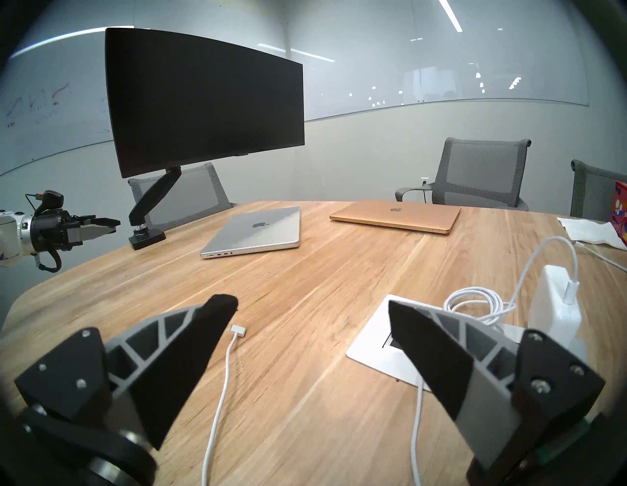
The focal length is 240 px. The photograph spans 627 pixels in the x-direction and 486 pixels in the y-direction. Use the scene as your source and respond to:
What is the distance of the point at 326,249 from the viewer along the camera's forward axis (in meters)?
0.49

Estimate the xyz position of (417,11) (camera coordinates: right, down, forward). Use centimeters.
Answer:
(93.7, -198.3, 166.9)

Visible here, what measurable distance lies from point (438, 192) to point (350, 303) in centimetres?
119.6

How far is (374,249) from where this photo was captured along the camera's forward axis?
461 millimetres

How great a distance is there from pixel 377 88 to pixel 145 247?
7.840 feet

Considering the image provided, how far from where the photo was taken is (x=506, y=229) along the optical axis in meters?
0.47

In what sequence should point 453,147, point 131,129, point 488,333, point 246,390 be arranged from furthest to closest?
1. point 453,147
2. point 131,129
3. point 246,390
4. point 488,333

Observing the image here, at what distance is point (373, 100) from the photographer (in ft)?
7.30

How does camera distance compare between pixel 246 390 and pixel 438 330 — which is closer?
pixel 438 330

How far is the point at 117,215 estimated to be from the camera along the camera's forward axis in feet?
5.16

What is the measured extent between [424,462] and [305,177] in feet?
10.06

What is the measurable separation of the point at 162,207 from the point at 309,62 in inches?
92.80

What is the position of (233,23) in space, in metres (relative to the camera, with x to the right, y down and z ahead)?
(-0.769, -2.149, 2.023)

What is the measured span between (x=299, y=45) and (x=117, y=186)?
239.3 cm

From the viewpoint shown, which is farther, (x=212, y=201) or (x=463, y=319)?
(x=212, y=201)

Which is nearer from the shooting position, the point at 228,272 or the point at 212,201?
the point at 228,272

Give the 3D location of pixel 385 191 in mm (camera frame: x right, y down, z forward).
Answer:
(799, -502, 2493)

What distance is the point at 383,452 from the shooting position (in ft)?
0.49

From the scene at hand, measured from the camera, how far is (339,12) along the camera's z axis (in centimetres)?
205.7

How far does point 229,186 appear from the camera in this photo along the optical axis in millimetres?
2394

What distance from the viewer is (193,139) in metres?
0.65

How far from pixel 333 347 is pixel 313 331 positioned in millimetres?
36

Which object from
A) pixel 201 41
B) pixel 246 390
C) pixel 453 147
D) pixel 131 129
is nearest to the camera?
pixel 246 390
